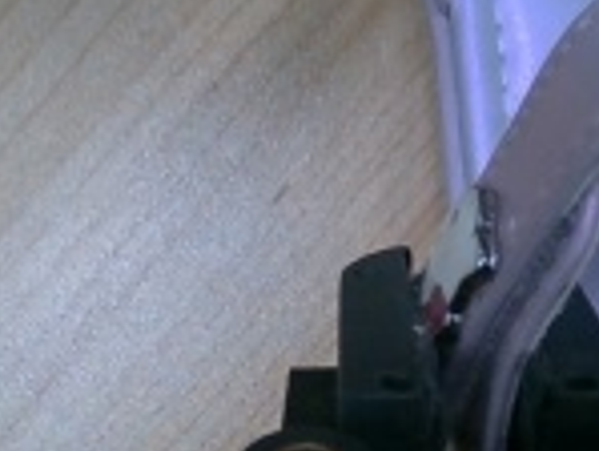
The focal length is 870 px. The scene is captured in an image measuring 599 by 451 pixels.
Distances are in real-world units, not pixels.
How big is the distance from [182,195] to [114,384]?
0.03m

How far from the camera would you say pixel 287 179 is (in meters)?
0.14

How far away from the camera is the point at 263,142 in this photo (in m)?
0.14

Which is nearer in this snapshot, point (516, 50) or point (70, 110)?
point (516, 50)

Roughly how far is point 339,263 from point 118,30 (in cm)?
5.0

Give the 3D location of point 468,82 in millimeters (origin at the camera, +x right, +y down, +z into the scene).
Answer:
(23, -19, 119)

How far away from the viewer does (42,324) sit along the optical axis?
137mm

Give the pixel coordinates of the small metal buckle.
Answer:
[472, 227]

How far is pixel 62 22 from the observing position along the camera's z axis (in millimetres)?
140

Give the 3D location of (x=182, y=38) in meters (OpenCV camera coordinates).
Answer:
(-0.018, -0.029, 0.138)

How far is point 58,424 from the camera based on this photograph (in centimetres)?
13.6

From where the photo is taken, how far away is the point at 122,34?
139 mm

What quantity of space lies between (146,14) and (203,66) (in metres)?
0.01

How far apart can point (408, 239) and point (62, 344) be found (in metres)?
0.06

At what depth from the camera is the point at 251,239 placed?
0.14 m

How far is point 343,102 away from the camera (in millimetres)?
135
